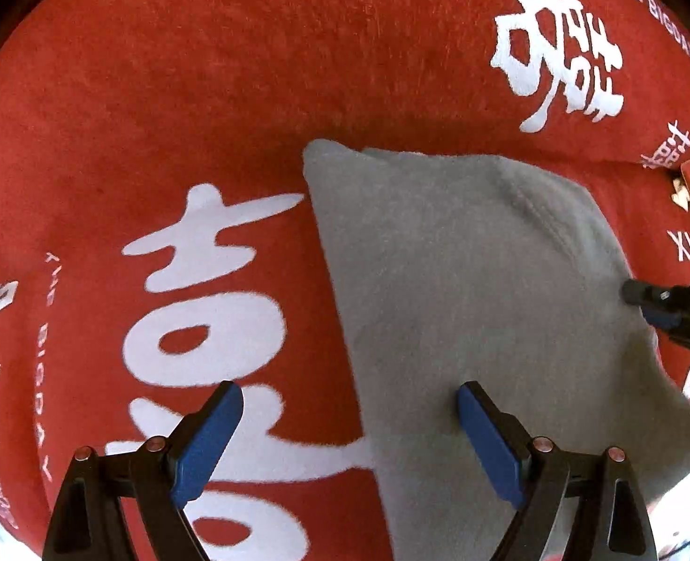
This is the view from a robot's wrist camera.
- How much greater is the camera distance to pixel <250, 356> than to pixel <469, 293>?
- 1.6 inches
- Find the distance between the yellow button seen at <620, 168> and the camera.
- There isn't a yellow button in this view.
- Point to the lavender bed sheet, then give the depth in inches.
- This photo doesn't show any lavender bed sheet.
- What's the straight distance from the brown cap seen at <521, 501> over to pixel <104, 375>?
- I don't see any brown cap in this image.
